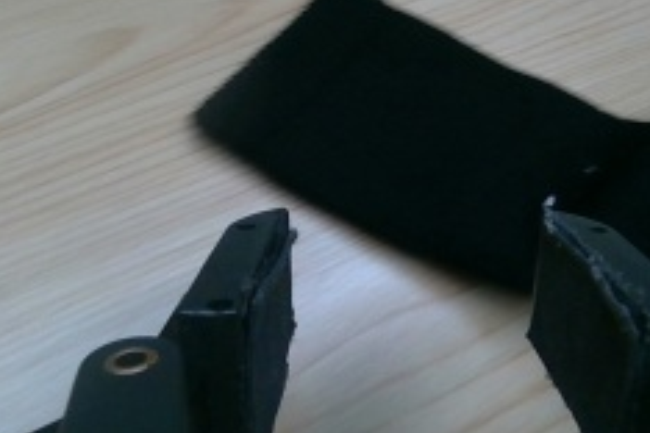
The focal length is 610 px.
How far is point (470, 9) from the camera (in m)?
0.198
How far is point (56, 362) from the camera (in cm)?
12.3
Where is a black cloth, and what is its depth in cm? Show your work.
Position in the image: (418, 137)
Edge pixels: (257, 56), (571, 205)
Apparent size = sqrt((571 - 257)**2 + (205 - 56)**2) = 348 px
Physical size ~ 9.6 cm
Depth = focal length * physical size / apparent size = 610 * 9.6 / 348 = 16.8 cm
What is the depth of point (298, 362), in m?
0.130
